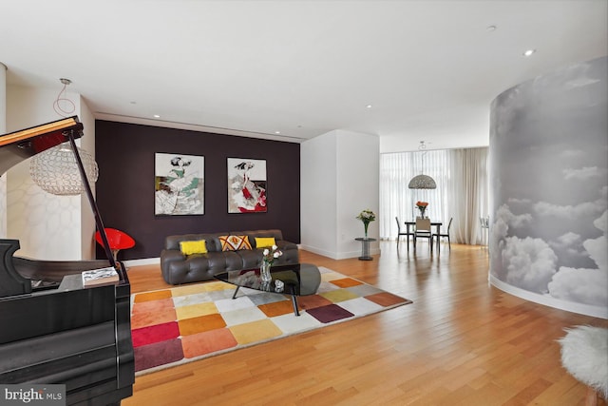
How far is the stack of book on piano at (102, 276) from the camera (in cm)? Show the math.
Endpoints: (81, 280), (118, 273)
Real size ≈ 20.1 cm
Size in the image = √((118 - 81)² + (280 - 273)²) = 38 px
Focal length ≈ 270 px
Depth = focal length × real size / size in the image = 270 × 20.1 / 38 = 142.8 cm
